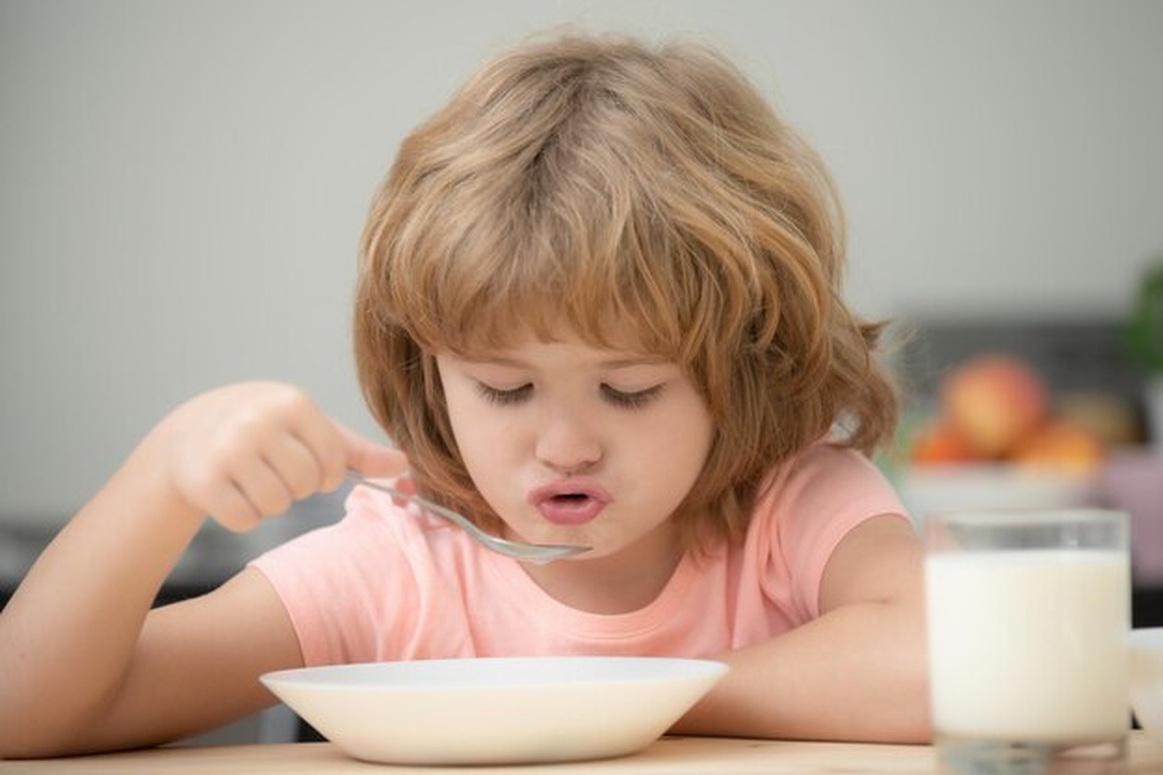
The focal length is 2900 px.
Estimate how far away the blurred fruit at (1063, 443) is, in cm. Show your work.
Opposite edges: (1014, 449), (1103, 457)
Physical size ≈ 12.5 cm
Apparent size = sqrt((1103 - 1014)^2 + (457 - 449)^2) = 89 px
Distance = focal length * physical size / apparent size = 2900 * 12.5 / 89 = 407.3 cm
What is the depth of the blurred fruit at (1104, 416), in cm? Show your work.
Opposite edges: (1063, 394), (1139, 442)
Physical size ≈ 13.1 cm
Apparent size = sqrt((1139 - 1063)^2 + (442 - 394)^2) = 90 px
Distance = focal length * physical size / apparent size = 2900 * 13.1 / 90 = 422.1 cm
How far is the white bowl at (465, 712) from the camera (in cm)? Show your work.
Opposite edges: (261, 683), (717, 683)
Physical size ≈ 21.2 cm
Apparent size = 717 - 261 = 456 px
Distance = focal length * physical size / apparent size = 2900 * 21.2 / 456 = 134.8 cm
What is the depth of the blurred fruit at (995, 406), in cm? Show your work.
Opposite edges: (960, 365), (1029, 436)
Physical size ≈ 14.3 cm
Apparent size = sqrt((1029 - 960)^2 + (436 - 365)^2) = 99 px
Distance = focal length * physical size / apparent size = 2900 * 14.3 / 99 = 418.9 cm
